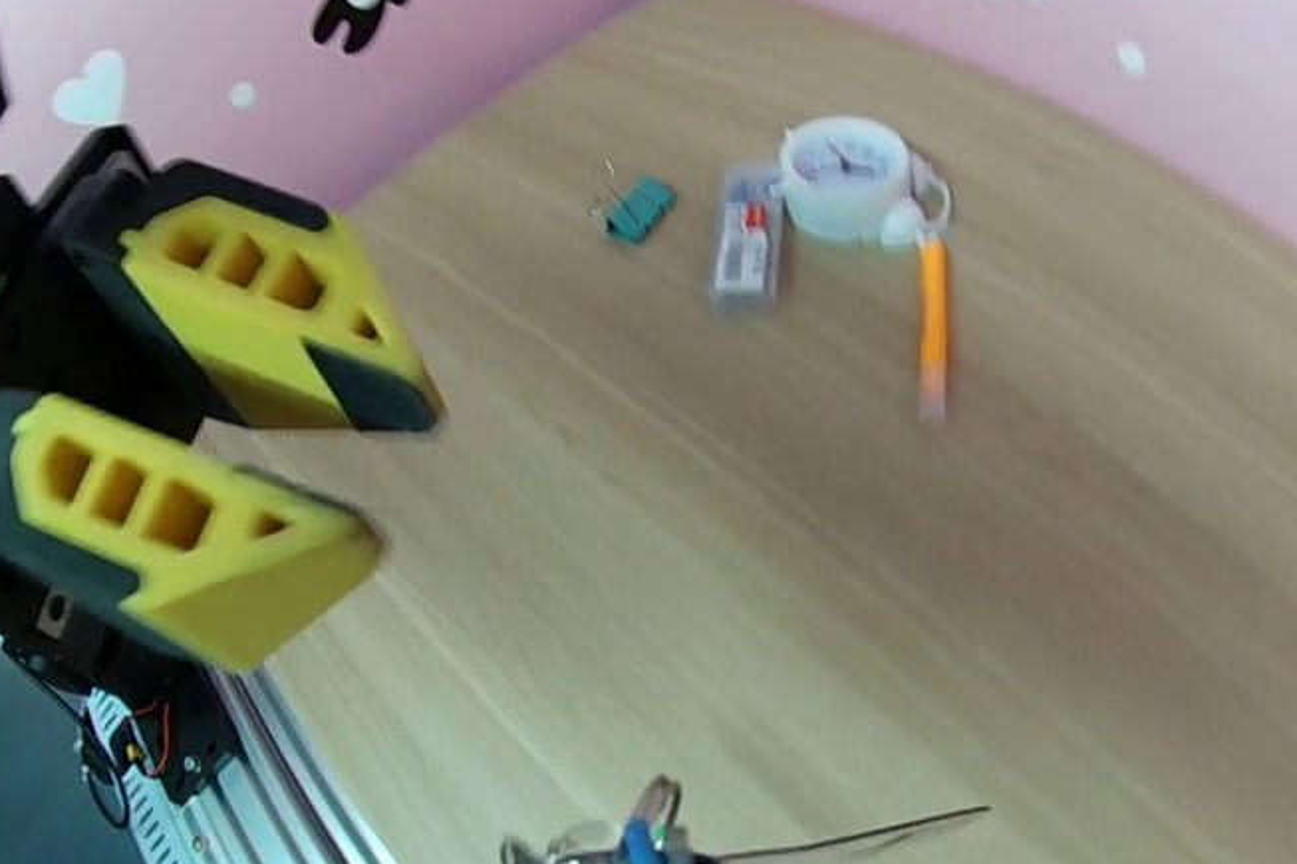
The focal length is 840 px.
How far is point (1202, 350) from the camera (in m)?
0.43
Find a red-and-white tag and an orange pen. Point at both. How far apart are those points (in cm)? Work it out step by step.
Red-and-white tag: at (747, 255), depth ~ 50.5 cm
Orange pen: at (934, 324), depth ~ 45.9 cm
Gap in the image plane ~ 11.8 cm
Depth gap = 50.5 - 45.9 = 4.6 cm
Total distance = sqrt(gap in the image plane**2 + depth gap**2) = sqrt(11.8**2 + 4.6**2) = 12.7 cm
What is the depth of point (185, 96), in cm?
53.2
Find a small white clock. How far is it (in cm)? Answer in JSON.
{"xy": [845, 173], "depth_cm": 50.1}
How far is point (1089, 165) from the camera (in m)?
0.51
